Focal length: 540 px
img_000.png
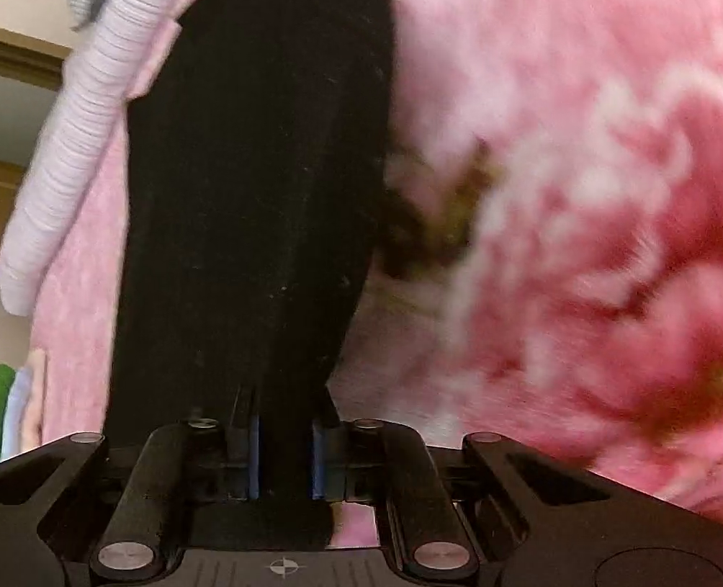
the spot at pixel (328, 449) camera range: 9.8 cm.
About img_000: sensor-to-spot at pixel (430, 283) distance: 20.6 cm.
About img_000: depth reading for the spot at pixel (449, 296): 19.6 cm.
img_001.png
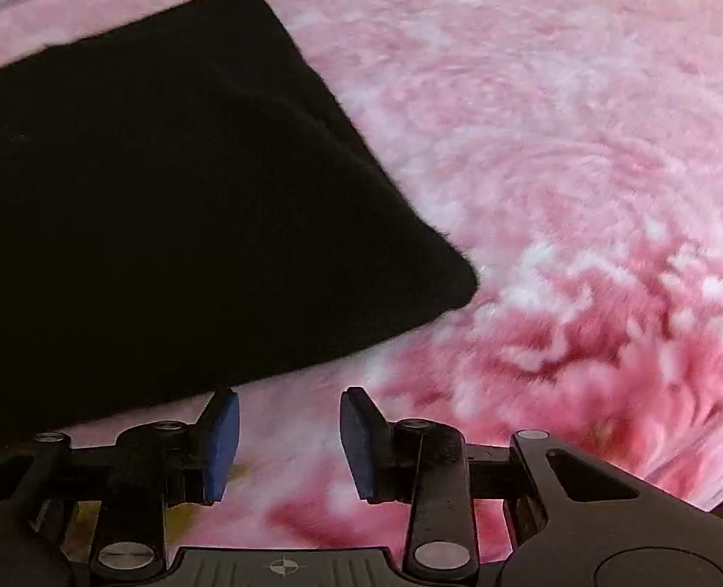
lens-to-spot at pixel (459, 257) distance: 21.8 cm.
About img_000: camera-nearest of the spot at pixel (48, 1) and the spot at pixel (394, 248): The spot at pixel (394, 248).
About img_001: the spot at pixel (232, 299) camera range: 20.7 cm.
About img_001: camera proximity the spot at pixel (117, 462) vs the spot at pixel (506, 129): The spot at pixel (117, 462).
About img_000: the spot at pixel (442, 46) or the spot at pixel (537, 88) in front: The spot at pixel (537, 88).
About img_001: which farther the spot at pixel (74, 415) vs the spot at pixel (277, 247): The spot at pixel (277, 247).
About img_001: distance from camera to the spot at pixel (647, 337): 20.0 cm.
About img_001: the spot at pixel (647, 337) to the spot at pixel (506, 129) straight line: 15.1 cm.
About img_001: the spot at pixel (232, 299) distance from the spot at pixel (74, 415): 7.8 cm.
